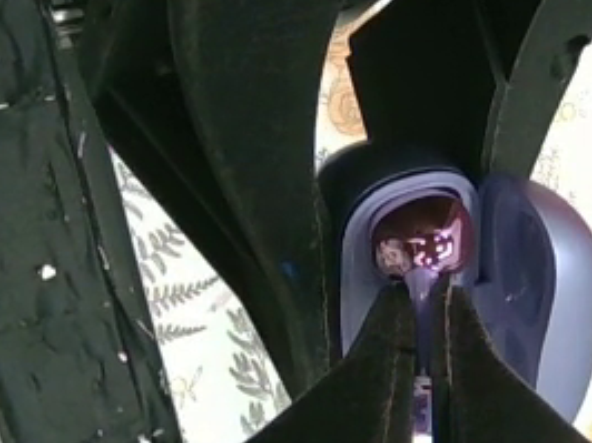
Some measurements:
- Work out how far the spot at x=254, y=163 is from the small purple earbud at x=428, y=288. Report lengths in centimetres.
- 3.5 cm
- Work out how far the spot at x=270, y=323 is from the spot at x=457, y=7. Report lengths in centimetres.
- 7.0 cm
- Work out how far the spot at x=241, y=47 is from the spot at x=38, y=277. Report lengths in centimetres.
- 32.6 cm
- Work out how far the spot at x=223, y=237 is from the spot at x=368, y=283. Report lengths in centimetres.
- 3.3 cm
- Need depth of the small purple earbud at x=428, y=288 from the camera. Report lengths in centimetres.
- 14.0 cm
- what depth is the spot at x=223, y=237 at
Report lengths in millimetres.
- 172 mm
